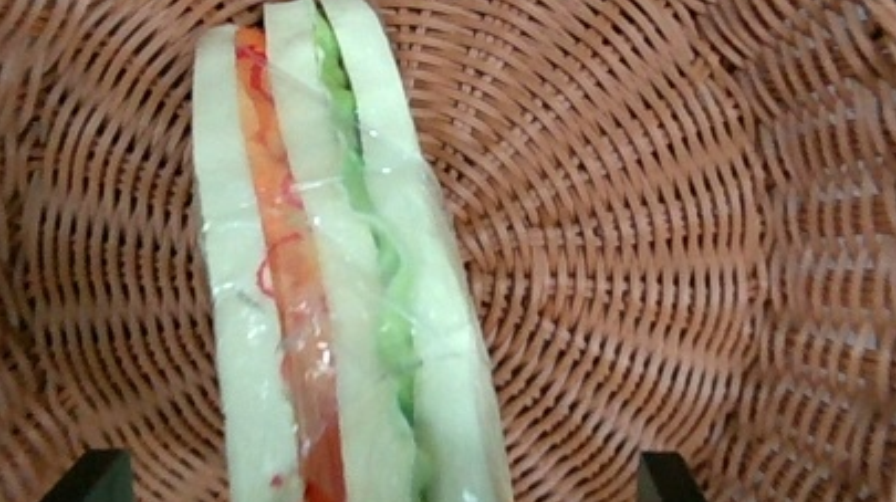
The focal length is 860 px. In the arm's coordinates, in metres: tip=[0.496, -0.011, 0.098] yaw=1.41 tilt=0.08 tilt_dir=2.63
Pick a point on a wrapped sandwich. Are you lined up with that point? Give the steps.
Wrapped sandwich: at (341, 354)
Where the gripper would land: (391, 465)
Error right in the image ≈ -0.008 m
Error up in the image ≈ 0.023 m
Image right, in the arm's axes = (cos(yaw), sin(yaw)) = (cos(1.41), sin(1.41)) = (0.160, 0.987)
Image up, in the arm's axes = (-sin(yaw), cos(yaw)) = (-0.987, 0.160)
Move = error right × image right + error up × image up = -0.008 × (0.160, 0.987) + 0.023 × (-0.987, 0.160) = (-0.024, -0.004) m
Goal = tip + move = (0.496, -0.011) + (-0.024, -0.004) = (0.472, -0.015) m
Length of the move = √((-0.024)² + (-0.004)²) = 0.024 m
Lined up (within 0.02 m)? 0.024 ≥ 0.02, so no
